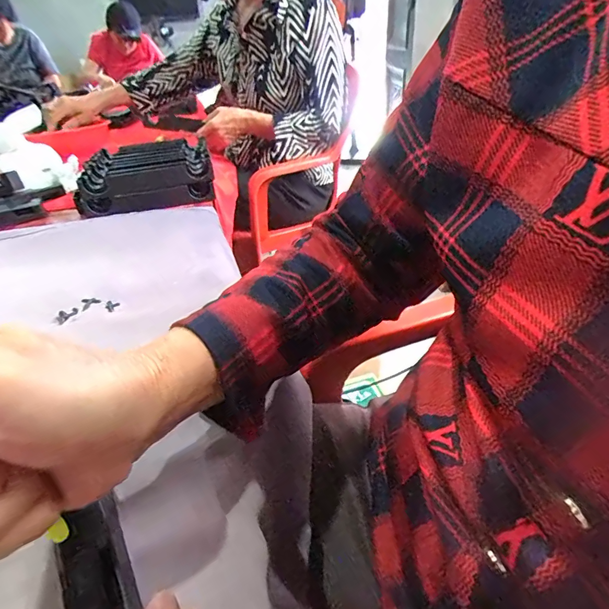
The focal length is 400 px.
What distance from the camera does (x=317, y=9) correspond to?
829mm

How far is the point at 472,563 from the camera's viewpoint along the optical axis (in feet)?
0.587

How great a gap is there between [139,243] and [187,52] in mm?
807

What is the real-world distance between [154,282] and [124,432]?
0.303m

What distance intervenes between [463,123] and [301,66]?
839 millimetres

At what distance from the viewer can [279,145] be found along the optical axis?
0.932 m

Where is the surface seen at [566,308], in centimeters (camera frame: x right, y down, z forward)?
(9.2, 0.1, 13.9)

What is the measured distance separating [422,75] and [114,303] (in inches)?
13.34

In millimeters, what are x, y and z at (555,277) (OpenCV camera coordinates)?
(90, -10, 142)

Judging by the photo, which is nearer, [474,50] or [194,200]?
[474,50]

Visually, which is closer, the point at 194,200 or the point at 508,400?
the point at 508,400

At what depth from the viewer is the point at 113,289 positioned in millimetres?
418

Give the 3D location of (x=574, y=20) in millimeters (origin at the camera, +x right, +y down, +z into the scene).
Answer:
(102, -107, 149)

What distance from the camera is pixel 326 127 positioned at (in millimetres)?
917

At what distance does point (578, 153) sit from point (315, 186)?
0.930 meters

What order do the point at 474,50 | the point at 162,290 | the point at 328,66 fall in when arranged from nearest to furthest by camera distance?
1. the point at 474,50
2. the point at 162,290
3. the point at 328,66

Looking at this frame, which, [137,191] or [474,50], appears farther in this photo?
[137,191]

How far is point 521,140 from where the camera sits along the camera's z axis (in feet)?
0.549

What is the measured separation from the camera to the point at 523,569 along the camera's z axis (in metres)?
0.160

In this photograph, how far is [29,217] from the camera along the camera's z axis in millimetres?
601

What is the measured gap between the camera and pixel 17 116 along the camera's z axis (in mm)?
657

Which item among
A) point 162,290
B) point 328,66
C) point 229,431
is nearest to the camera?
point 229,431

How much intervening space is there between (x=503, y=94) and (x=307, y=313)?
150 mm
